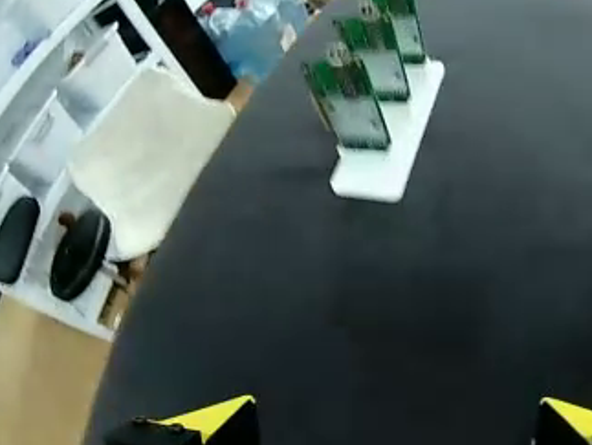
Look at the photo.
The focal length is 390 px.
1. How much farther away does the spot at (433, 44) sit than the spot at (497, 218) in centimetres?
18.1 cm
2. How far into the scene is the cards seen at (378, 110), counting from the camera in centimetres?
33.9 cm
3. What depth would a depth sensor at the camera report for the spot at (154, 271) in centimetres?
48.6 cm
